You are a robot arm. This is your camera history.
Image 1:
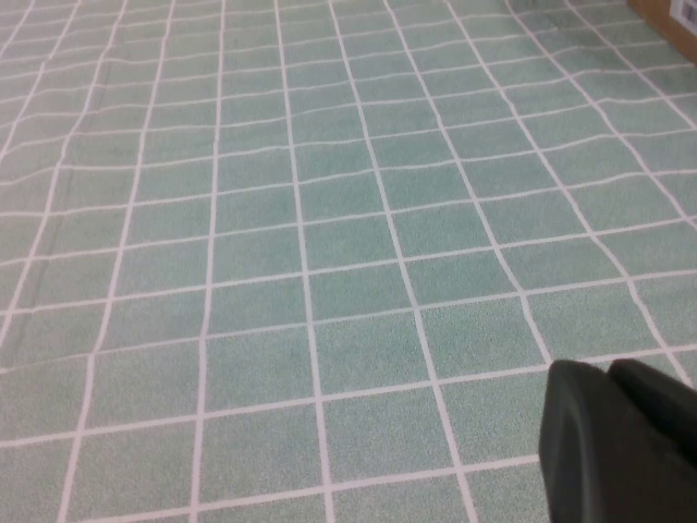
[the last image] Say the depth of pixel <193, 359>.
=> 10.1 in
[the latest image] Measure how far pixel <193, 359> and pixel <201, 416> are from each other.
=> 1.1 in
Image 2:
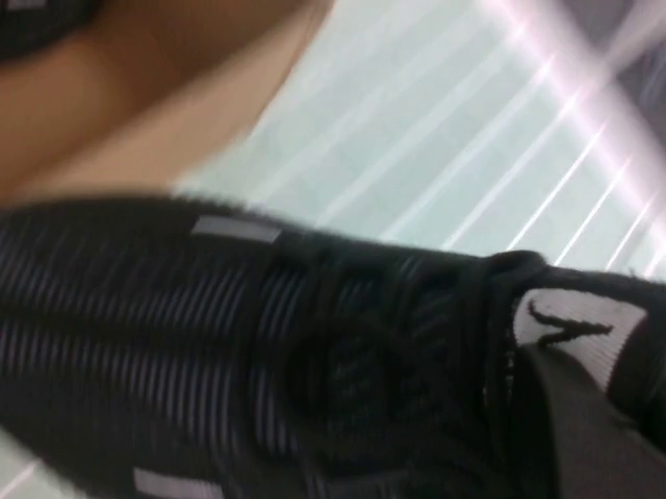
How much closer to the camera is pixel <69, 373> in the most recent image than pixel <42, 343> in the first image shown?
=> 5.2 in
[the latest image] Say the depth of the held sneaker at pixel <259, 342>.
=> 5.1 in
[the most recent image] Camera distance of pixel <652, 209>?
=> 23.0 in
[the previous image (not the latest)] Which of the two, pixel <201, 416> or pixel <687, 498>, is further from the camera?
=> pixel <201, 416>
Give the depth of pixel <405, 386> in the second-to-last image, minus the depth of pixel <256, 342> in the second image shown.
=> 4.2 in
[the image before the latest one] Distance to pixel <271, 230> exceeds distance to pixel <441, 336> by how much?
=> 2.3 in
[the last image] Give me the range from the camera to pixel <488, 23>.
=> 22.3 in
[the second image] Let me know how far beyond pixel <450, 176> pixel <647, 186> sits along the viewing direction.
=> 4.5 in
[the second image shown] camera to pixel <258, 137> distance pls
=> 16.2 in
